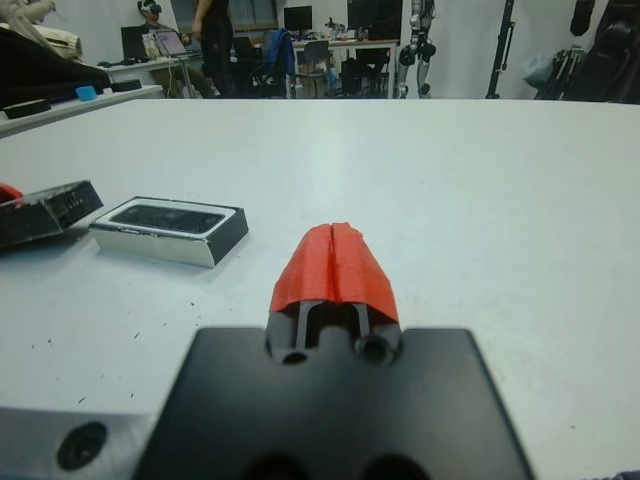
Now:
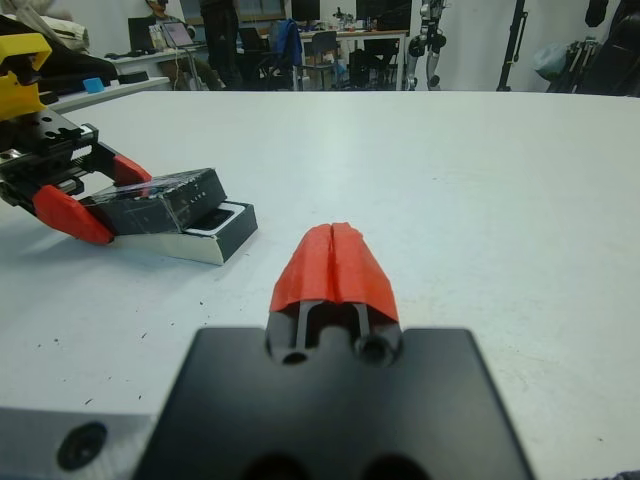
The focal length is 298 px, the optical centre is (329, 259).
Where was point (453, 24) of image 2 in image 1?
[442, 34]
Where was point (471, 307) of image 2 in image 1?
[461, 305]
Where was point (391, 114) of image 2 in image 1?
[382, 120]
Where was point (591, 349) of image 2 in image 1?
[578, 344]
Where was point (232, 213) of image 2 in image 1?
[222, 217]
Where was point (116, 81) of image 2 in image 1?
[109, 89]
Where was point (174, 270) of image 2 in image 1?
[165, 273]
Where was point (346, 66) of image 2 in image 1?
[338, 74]
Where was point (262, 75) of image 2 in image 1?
[255, 83]
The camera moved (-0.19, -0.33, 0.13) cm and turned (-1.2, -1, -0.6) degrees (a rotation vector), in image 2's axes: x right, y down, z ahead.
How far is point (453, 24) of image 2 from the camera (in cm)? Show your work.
In image 1: (442, 34)
Lens distortion: small
With the camera's turn undone = (442, 34) rotated by (1.2, 1, 0.6) degrees = (452, 24)
Shift in x = 452 − 453 = -1 px, too small to triangulate
Estimated depth ≈ 235.1 cm
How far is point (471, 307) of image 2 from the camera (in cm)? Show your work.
In image 1: (461, 305)
Lens distortion: small
With the camera's turn undone = (461, 305) rotated by (1.2, 1, 0.6) degrees = (466, 300)
Shift in y = 300 − 307 = -7 px, too small to triangulate
Estimated depth ≈ 15.6 cm
